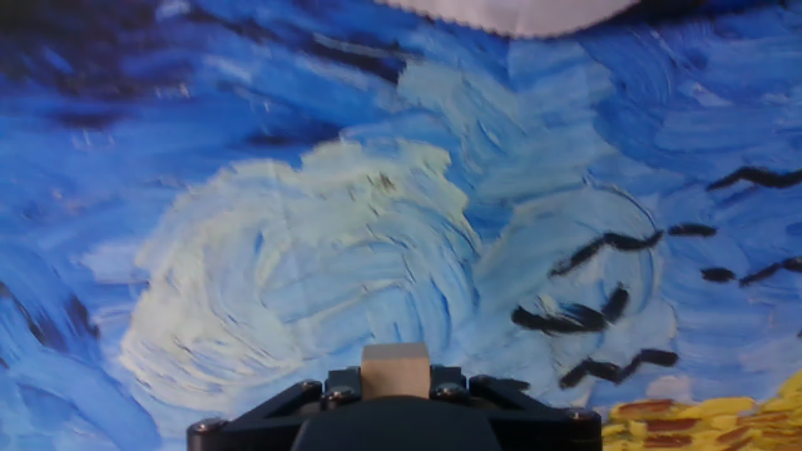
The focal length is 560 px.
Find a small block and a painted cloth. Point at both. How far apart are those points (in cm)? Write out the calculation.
Small block: pixel (396, 370), depth ≈ 14.3 cm
Painted cloth: pixel (288, 263), depth ≈ 33.9 cm
Gap across the image ≈ 6.8 cm
Depth gap = 33.9 − 14.3 = 19.6 cm
Straight-line distance = √(gap across the image² + depth gap²) = √(6.8² + 19.6²) = 20.7 cm
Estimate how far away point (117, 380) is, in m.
0.343
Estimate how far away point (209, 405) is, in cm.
34.5
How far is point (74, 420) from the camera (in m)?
0.345
